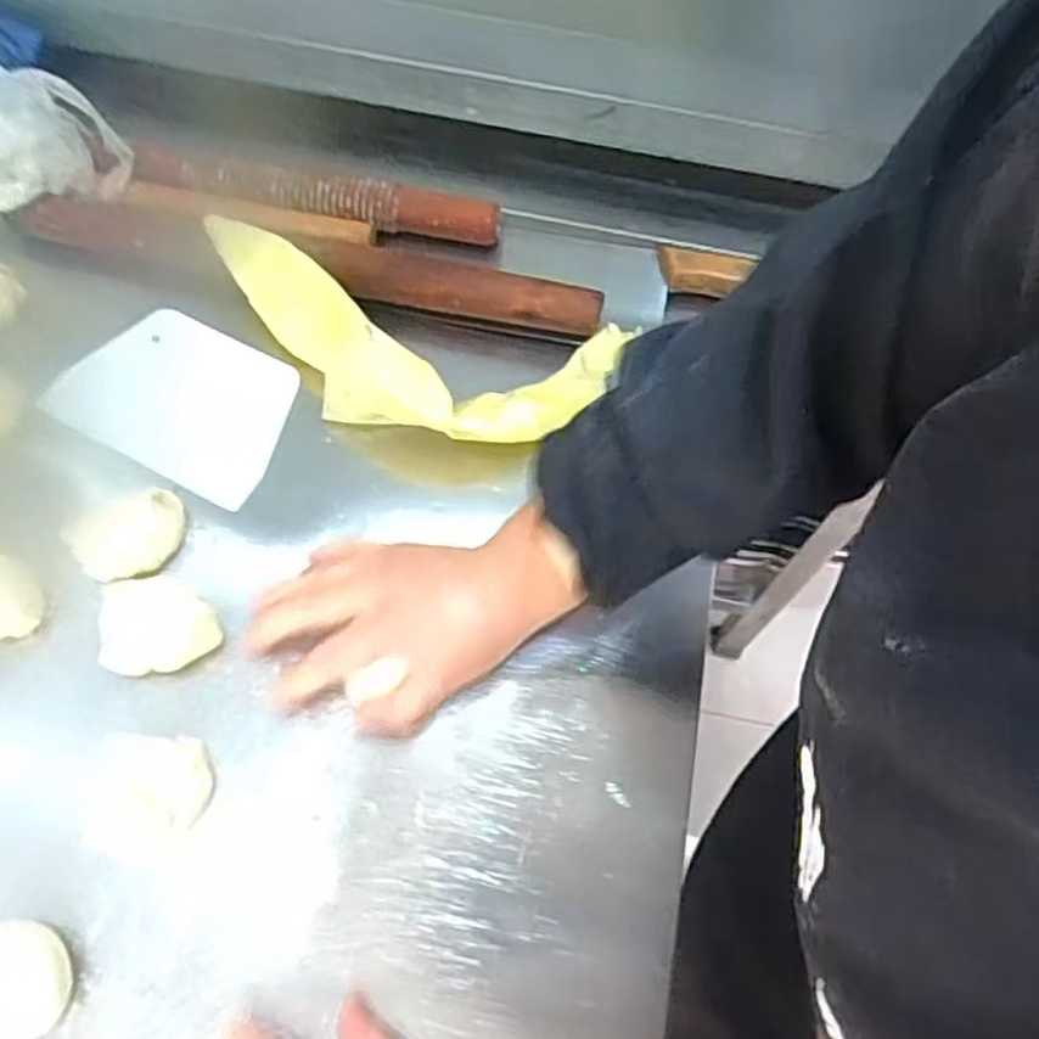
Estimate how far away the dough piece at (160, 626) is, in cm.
46.6
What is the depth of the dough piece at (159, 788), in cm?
42.9
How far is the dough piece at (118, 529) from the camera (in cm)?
48.9
